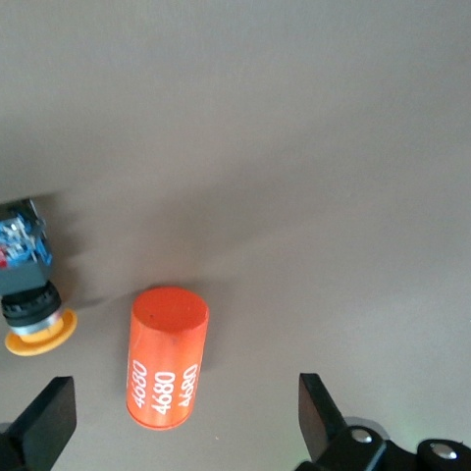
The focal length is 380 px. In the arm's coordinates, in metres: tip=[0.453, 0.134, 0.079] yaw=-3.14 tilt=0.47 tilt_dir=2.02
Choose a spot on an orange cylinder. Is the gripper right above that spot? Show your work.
Orange cylinder: pixel (169, 316)
Spot straight below the gripper: (166, 272)
Error right in the image ≈ -0.002 m
Error up in the image ≈ -0.010 m
Image right, in the arm's axes = (cos(yaw), sin(yaw)) = (cos(-3.14), sin(-3.14)) = (-1.000, -0.002)
Image up, in the arm's axes = (-sin(yaw), cos(yaw)) = (0.002, -1.000)
Move = error right × image right + error up × image up = -0.002 × (-1.000, -0.002) + (-0.010) × (0.002, -1.000) = (0.002, 0.010) m
New position = tip + move = (0.453, 0.134) + (0.002, 0.010) = (0.455, 0.144) m
Length of the move = √(0.002² + 0.010²) = 0.010 m
Lined up (within 0.02 m)? 0.010 < 0.02, so yes
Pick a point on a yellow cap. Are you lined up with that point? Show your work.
Yellow cap: pixel (40, 342)
Spot straight below the gripper: (166, 272)
Error right in the image ≈ -0.073 m
Error up in the image ≈ -0.013 m
Image right, in the arm's axes = (cos(yaw), sin(yaw)) = (cos(-3.14), sin(-3.14)) = (-1.000, -0.002)
Image up, in the arm's axes = (-sin(yaw), cos(yaw)) = (0.002, -1.000)
Move = error right × image right + error up × image up = -0.073 × (-1.000, -0.002) + (-0.013) × (0.002, -1.000) = (0.073, 0.013) m
New position = tip + move = (0.453, 0.134) + (0.073, 0.013) = (0.526, 0.147) m
Length of the move = √(0.073² + 0.013²) = 0.074 m
Lined up (within 0.02 m)? 0.074 ≥ 0.02, so no
